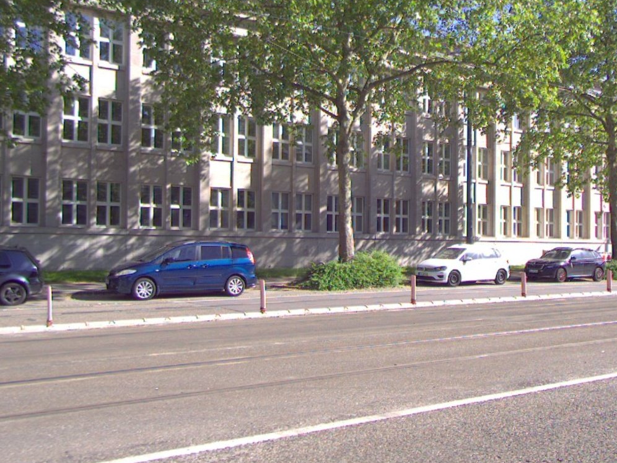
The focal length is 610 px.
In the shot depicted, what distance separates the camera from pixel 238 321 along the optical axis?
1192cm

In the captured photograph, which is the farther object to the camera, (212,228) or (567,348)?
(212,228)

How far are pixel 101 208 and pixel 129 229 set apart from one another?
229 inches

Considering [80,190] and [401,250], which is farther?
[401,250]

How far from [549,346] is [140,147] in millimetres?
23168

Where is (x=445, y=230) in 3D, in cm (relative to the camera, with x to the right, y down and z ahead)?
(856, -8, 3775)

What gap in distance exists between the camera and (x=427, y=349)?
8.64m

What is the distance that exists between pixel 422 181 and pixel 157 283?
880 inches

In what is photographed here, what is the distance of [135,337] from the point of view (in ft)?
32.9

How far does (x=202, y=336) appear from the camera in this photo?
9945 millimetres

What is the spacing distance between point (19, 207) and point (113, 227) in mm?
6785

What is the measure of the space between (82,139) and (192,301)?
61.9 ft

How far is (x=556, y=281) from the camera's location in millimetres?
24787

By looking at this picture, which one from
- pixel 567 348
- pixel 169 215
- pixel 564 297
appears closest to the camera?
pixel 567 348

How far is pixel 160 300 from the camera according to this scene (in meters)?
17.7

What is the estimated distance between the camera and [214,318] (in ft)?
40.0

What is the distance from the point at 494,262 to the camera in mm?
24700

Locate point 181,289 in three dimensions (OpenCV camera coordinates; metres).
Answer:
(-3.70, 1.64, 18.10)

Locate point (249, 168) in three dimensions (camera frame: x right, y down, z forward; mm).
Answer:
(-2911, -3076, 30958)

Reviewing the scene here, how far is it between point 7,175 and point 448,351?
22658mm

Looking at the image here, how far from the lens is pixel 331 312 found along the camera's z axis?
13.5 meters

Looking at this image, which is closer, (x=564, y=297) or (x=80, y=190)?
(x=564, y=297)

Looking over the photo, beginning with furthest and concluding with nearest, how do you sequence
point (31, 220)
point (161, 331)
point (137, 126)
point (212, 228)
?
1. point (212, 228)
2. point (137, 126)
3. point (31, 220)
4. point (161, 331)
